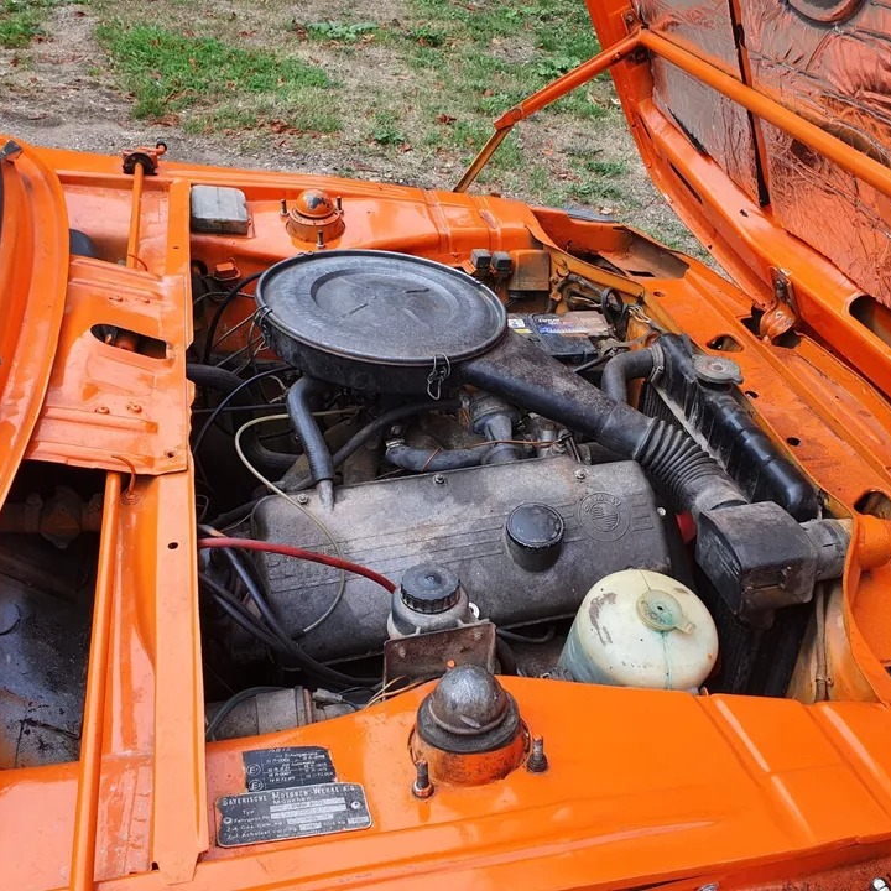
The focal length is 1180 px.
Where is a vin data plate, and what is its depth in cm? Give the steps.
Location: (291, 813)
Endpoints: (218, 823), (368, 804)
Apparent size = sqrt((368 - 218)^2 + (823 - 804)^2) = 151 px
Physical size ≈ 11.3 cm
Depth = focal length * physical size / apparent size = 1180 * 11.3 / 151 = 88.3 cm
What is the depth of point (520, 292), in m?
1.695
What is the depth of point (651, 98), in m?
1.769
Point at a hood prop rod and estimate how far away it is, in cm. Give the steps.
Location: (545, 100)
Endpoints: (453, 189), (639, 31)
Apparent size = sqrt((639 - 453)^2 + (189 - 31)^2) = 244 px
Physical size ≈ 36.2 cm
Depth = focal length * physical size / apparent size = 1180 * 36.2 / 244 = 175.1 cm
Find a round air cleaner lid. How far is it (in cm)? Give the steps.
Location: (376, 319)
Endpoints: (258, 302), (503, 332)
Apparent size = sqrt((503 - 258)^2 + (332 - 302)^2) = 247 px
Physical size ≈ 28.1 cm
Depth = focal length * physical size / apparent size = 1180 * 28.1 / 247 = 134.2 cm
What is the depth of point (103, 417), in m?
1.090
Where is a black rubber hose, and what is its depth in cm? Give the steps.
Location: (604, 423)
Endpoints: (480, 357), (745, 503)
Apparent size = sqrt((745 - 480)^2 + (503 - 357)^2) = 303 px
Physical size ≈ 33.9 cm
Depth = focal length * physical size / apparent size = 1180 * 33.9 / 303 = 132.0 cm
